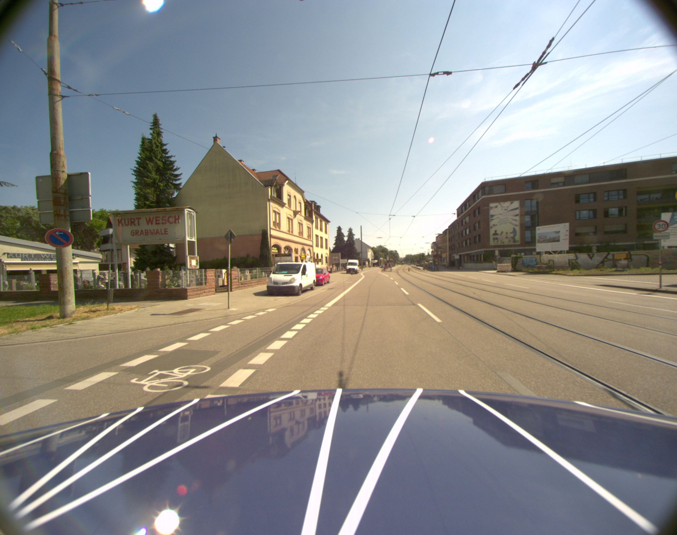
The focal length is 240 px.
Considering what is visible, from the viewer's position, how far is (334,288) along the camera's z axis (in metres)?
18.7

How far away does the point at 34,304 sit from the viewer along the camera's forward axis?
1168cm

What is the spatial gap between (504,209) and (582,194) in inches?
478

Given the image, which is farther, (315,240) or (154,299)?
(315,240)

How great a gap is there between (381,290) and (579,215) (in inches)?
1959

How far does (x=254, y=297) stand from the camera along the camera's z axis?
43.9 feet

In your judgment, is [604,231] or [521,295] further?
[604,231]

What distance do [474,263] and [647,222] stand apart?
2588 centimetres

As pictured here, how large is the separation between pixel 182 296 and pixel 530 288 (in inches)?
748

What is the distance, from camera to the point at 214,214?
1086 inches

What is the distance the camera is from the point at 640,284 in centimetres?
1497

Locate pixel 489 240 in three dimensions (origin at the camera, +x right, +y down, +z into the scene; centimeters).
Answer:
(2977, -591, 4714)

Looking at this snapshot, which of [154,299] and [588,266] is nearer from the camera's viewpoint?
[154,299]

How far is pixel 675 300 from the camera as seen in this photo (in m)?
9.56

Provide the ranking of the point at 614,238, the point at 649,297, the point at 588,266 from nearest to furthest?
the point at 649,297, the point at 588,266, the point at 614,238

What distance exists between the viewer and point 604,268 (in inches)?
963

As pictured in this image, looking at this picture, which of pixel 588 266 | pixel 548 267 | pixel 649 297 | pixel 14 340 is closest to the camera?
pixel 14 340

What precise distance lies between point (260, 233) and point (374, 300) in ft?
63.2

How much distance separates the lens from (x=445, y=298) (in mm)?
10616

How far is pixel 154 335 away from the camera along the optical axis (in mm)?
6190

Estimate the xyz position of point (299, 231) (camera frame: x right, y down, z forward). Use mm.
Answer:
(-6057, -5854, 35963)

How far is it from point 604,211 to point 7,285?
2820 inches

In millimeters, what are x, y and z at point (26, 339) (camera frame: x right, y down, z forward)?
(-7653, 1704, 5803)
